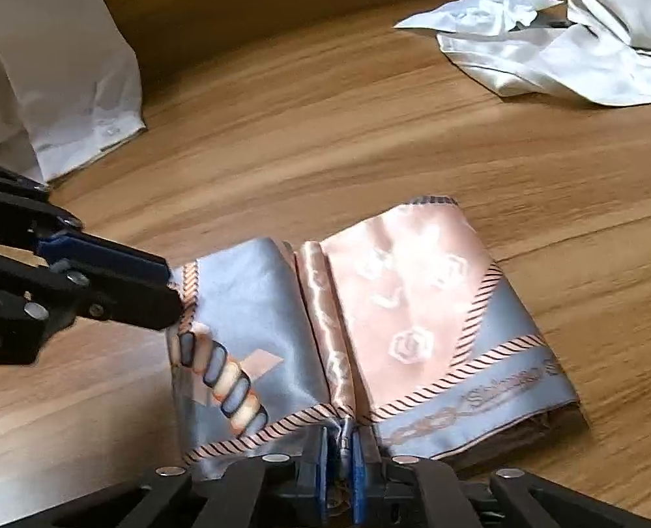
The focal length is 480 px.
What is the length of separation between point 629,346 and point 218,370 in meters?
0.17

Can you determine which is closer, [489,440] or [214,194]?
[489,440]

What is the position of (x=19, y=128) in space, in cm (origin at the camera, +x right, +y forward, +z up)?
(-30.4, 40.3, 14.4)

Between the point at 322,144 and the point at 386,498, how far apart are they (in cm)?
26.2

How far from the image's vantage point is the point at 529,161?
0.27 meters

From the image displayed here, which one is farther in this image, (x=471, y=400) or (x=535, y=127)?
(x=535, y=127)

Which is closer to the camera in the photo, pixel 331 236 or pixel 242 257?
pixel 242 257

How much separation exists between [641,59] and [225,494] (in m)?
0.43

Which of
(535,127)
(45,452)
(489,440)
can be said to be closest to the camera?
(489,440)

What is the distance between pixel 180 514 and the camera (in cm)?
7.4

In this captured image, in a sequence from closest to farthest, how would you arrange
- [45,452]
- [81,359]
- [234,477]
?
[234,477]
[45,452]
[81,359]

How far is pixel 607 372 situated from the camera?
0.566 feet

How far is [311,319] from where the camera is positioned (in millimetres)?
202

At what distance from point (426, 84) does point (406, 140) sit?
0.08 m

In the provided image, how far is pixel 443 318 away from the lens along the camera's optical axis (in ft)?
0.62

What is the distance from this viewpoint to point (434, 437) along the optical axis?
15.7cm

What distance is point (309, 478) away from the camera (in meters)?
0.09

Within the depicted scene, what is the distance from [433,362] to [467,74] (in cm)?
26.1

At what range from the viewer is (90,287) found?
140 millimetres

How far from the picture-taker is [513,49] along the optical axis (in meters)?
0.36

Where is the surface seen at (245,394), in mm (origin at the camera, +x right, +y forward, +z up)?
(-27, 157, -43)

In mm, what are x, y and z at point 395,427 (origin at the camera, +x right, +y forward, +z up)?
(25, 167, -59)

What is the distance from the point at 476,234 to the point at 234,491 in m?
0.17
